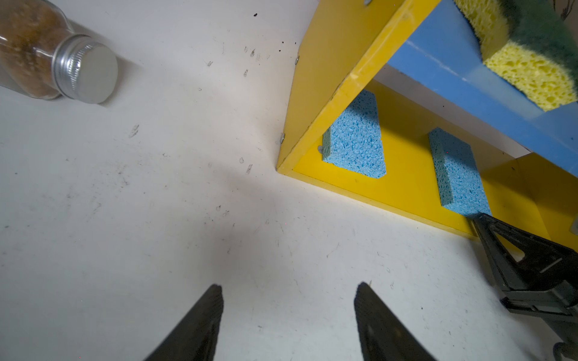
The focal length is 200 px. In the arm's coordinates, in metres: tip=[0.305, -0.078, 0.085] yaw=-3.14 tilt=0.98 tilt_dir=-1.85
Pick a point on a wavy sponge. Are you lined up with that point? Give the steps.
Wavy sponge: pixel (528, 48)
Spot straight below the gripper: (247, 289)
Gap right in the image ≈ 0.106 m
Gap up in the image ≈ 0.110 m
Image right, in the arm's axes = (cos(yaw), sin(yaw)) = (cos(-3.14), sin(-3.14)) = (-1.000, -0.002)
Image up, in the arm's axes = (-sin(yaw), cos(yaw)) = (0.002, -1.000)
Move = gap right × image right + gap up × image up = 0.106 × (-1.000, -0.002) + 0.110 × (0.002, -1.000) = (-0.106, -0.110) m
Goal = tip + move = (0.305, -0.078) + (-0.106, -0.110) = (0.199, -0.188) m
Distance to move = √((-0.106)² + (-0.110)²) = 0.153 m
Lined up (within 0.02 m)? 0.153 ≥ 0.02, so no
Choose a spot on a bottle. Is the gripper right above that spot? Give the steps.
Bottle: pixel (55, 62)
Spot straight below the gripper: (247, 289)
Gap right in the image ≈ -0.143 m
Gap up in the image ≈ 0.121 m
Image right, in the arm's axes = (cos(yaw), sin(yaw)) = (cos(-3.14), sin(-3.14)) = (-1.000, -0.002)
Image up, in the arm's axes = (-sin(yaw), cos(yaw)) = (0.002, -1.000)
Move = gap right × image right + gap up × image up = -0.143 × (-1.000, -0.002) + 0.121 × (0.002, -1.000) = (0.143, -0.121) m
Goal = tip + move = (0.305, -0.078) + (0.143, -0.121) = (0.448, -0.199) m
Distance to move = √(0.143² + (-0.121)²) = 0.187 m
Lined up (within 0.02 m)? 0.187 ≥ 0.02, so no
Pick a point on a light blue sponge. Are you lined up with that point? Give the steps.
Light blue sponge: pixel (352, 138)
Spot straight below the gripper: (247, 289)
Gap right in the image ≈ 0.100 m
Gap up in the image ≈ 0.141 m
Image right, in the arm's axes = (cos(yaw), sin(yaw)) = (cos(-3.14), sin(-3.14)) = (-1.000, -0.002)
Image up, in the arm's axes = (-sin(yaw), cos(yaw)) = (0.002, -1.000)
Move = gap right × image right + gap up × image up = 0.100 × (-1.000, -0.002) + 0.141 × (0.002, -1.000) = (-0.100, -0.141) m
Goal = tip + move = (0.305, -0.078) + (-0.100, -0.141) = (0.205, -0.219) m
Distance to move = √((-0.100)² + (-0.141)²) = 0.173 m
Lined up (within 0.02 m)? 0.173 ≥ 0.02, so no
